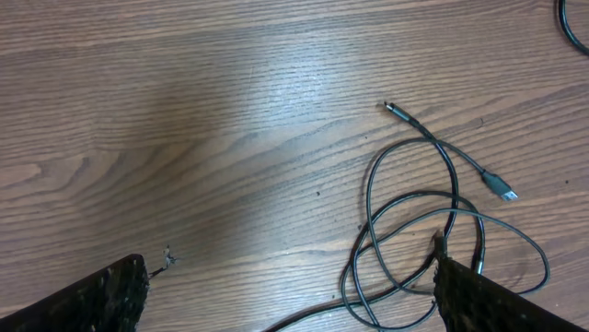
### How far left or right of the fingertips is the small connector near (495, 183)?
right: 21.2cm

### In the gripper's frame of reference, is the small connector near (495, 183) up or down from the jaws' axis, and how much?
down: 8.3cm

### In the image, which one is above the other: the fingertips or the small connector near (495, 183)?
the small connector near (495, 183)

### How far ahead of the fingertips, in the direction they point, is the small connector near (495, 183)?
20.4cm

